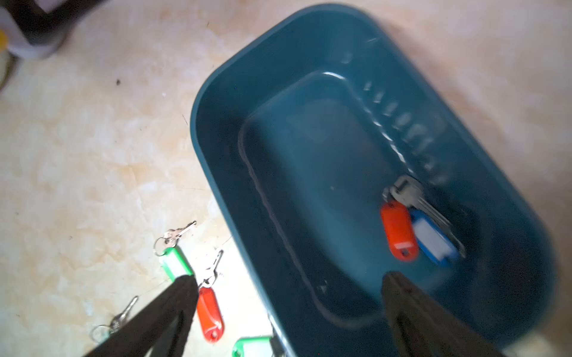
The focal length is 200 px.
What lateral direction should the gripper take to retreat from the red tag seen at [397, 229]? left
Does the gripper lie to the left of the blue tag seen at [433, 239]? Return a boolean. true
